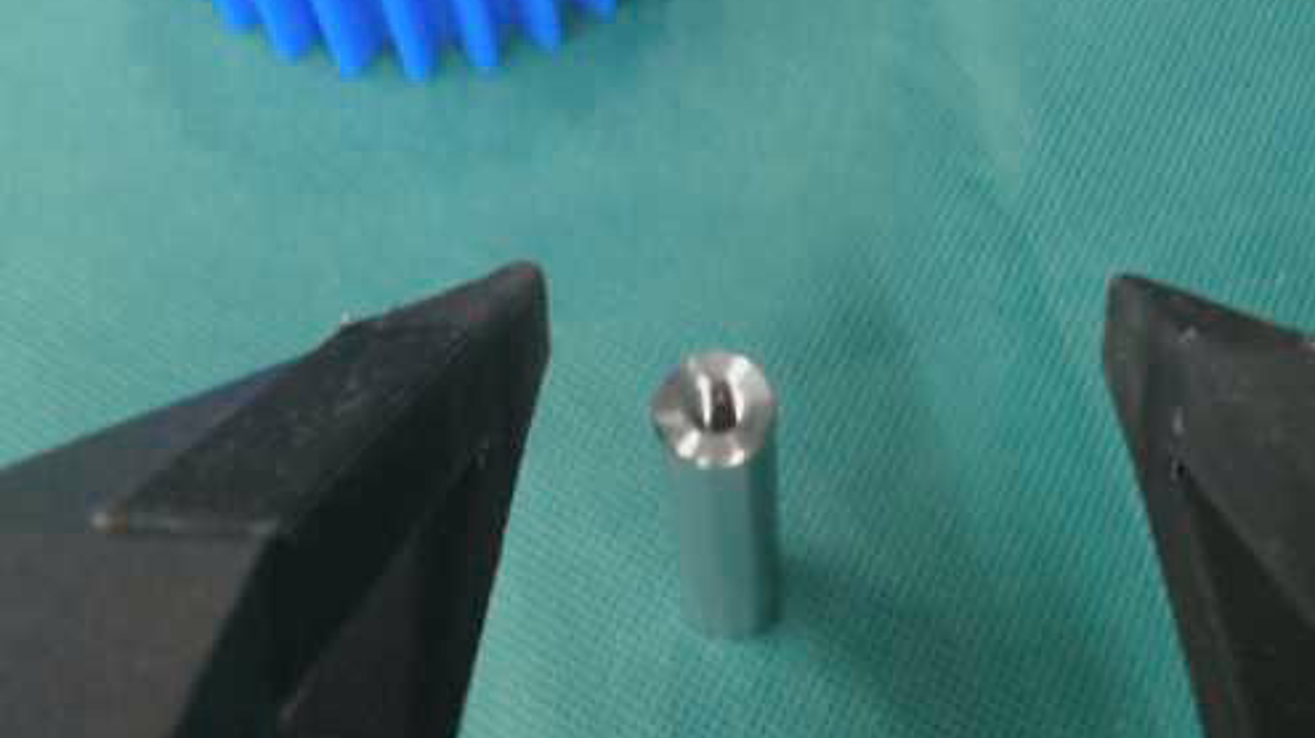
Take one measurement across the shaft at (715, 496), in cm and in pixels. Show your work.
Actual span ≈ 1.1 cm
Opposite edges: (667, 497), (775, 495)
Span in the image = sqrt((775 - 667)^2 + (497 - 495)^2) = 108 px
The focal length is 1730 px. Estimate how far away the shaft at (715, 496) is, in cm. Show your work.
Distance from the camera = focal length * actual span / span in the image = 1730 * 1.1 / 108 = 17.6 cm
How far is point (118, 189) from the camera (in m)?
0.233
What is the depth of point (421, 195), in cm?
23.4
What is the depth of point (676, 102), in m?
0.243
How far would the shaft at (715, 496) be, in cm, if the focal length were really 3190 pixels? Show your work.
Distance from the camera = focal length * actual span / span in the image = 3190 * 1.1 / 108 = 32.5 cm
